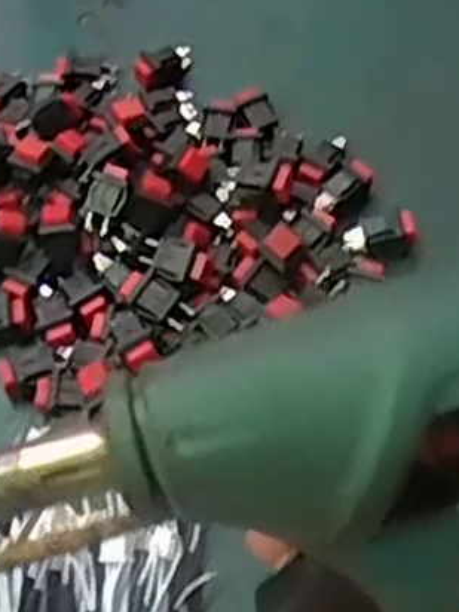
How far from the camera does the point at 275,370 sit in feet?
0.57

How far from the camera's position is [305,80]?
41.3cm

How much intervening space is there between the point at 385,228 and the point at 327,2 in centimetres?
12.8

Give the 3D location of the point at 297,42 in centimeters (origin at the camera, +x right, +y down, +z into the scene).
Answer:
(2.9, -11.2, 42.7)

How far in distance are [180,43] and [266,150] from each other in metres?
0.08

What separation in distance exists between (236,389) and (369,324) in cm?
2.6

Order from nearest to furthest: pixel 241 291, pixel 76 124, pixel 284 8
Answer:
pixel 241 291
pixel 76 124
pixel 284 8

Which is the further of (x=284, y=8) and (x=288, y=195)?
(x=284, y=8)

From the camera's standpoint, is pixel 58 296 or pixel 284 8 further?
pixel 284 8

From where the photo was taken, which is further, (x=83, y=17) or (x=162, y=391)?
(x=83, y=17)

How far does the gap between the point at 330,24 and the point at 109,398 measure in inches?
11.62

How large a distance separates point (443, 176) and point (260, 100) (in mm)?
78

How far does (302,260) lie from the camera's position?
36.1 cm

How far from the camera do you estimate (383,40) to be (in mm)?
426

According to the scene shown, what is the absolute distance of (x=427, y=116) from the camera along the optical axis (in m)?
0.40

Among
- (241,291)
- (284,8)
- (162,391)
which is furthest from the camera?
(284,8)

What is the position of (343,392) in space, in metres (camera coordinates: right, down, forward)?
(0.019, 0.014, 0.172)

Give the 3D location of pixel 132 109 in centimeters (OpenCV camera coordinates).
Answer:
(-3.7, -7.5, 38.8)

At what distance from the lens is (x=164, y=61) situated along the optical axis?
0.42m

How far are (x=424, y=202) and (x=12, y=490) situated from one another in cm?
24.2

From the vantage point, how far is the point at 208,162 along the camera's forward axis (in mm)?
389

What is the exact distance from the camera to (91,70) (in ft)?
1.37

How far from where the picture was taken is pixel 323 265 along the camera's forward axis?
0.36 m
